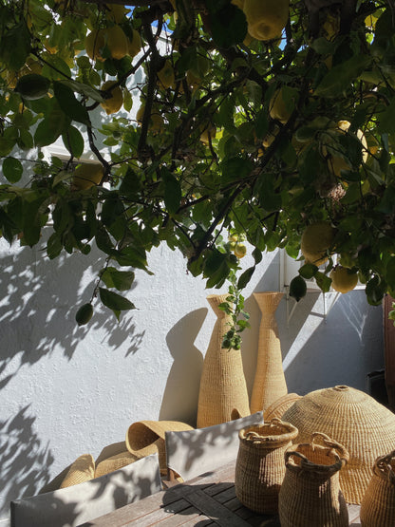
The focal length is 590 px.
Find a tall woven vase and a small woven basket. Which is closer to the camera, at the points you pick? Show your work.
Tall woven vase: at (221, 376), depth: about 325.8 cm
Small woven basket: at (262, 464), depth: about 191.0 cm
Depths: 191.0 < 325.8
Closer to the camera: small woven basket
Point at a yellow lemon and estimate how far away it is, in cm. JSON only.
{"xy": [317, 242], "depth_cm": 125.7}
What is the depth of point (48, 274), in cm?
287.0
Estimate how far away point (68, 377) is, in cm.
294.8
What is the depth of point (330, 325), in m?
4.617
